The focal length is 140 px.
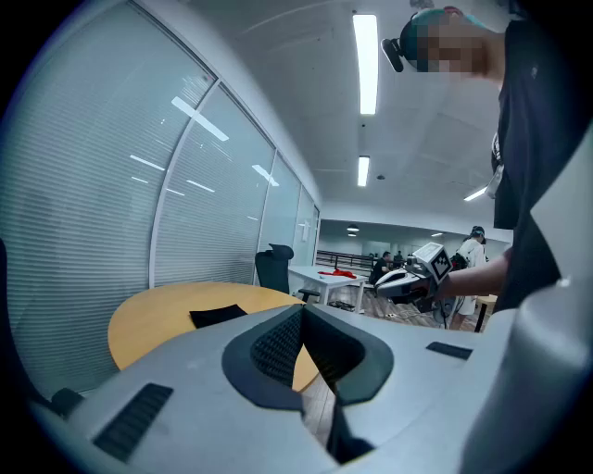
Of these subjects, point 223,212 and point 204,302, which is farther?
point 223,212

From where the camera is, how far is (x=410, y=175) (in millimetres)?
3044

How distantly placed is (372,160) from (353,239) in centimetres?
278.8

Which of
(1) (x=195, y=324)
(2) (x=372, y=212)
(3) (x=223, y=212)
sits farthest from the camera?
(2) (x=372, y=212)

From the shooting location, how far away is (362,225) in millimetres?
4815

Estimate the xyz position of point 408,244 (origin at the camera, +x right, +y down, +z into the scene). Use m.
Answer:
(4.020, 0.317, 4.343)

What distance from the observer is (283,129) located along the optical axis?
1.81 m

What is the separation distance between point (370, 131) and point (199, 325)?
341.5cm

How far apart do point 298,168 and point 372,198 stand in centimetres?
294.4

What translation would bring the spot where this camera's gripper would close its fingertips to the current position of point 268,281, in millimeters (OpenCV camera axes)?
(-277, 362, 1108)

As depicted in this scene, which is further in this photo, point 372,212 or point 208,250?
point 372,212

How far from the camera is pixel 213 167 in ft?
3.03

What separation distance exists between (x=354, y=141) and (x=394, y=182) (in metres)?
2.06

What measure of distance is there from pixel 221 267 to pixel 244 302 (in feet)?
1.84

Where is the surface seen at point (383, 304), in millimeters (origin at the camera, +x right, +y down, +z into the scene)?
(1915, 1534, 2690)

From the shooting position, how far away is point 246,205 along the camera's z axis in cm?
134.1

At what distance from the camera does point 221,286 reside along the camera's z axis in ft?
2.93

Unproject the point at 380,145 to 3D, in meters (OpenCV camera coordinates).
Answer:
(1.752, -1.932, 2.424)

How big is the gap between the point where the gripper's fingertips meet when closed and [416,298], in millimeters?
323

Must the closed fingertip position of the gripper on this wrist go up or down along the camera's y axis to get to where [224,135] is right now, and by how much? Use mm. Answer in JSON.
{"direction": "up", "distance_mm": 896}

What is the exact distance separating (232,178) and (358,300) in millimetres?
2365

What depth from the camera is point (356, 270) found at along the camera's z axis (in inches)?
180.40

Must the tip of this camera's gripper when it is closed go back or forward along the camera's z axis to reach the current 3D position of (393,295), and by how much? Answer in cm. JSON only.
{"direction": "forward", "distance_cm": 15.6}

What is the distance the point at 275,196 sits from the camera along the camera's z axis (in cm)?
185.3

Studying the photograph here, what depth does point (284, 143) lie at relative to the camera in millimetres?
1918

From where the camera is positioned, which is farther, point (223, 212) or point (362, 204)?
point (362, 204)

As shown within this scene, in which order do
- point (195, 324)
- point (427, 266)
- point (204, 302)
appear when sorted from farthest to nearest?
1. point (204, 302)
2. point (195, 324)
3. point (427, 266)
